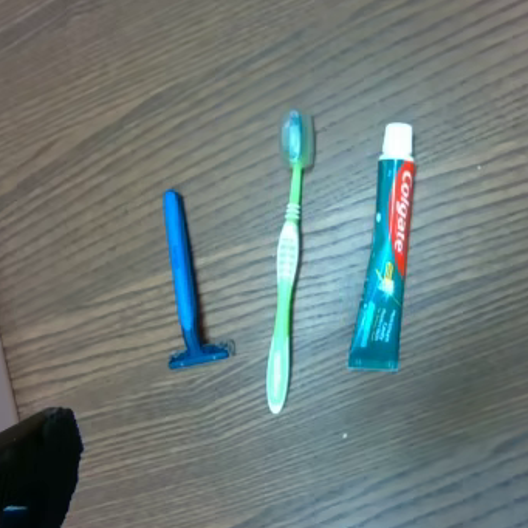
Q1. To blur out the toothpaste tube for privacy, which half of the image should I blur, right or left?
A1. Right

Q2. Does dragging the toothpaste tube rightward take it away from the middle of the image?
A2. Yes

